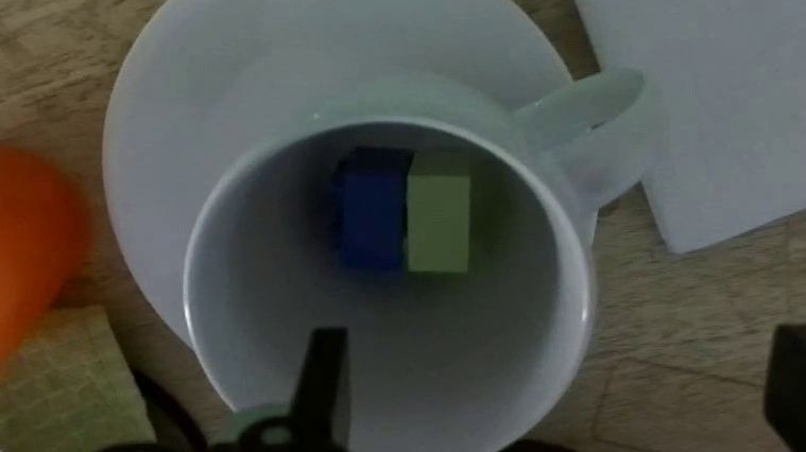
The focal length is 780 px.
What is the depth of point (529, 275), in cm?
22.0
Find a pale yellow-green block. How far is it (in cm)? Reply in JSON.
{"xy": [441, 214], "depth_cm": 23.7}
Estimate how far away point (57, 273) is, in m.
0.269
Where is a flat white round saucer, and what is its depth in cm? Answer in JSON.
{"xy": [323, 4], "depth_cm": 24.7}
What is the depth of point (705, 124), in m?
0.262
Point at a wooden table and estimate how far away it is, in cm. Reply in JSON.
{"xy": [704, 302], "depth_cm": 29.3}
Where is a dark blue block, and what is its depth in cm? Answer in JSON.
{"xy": [371, 211], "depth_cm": 23.9}
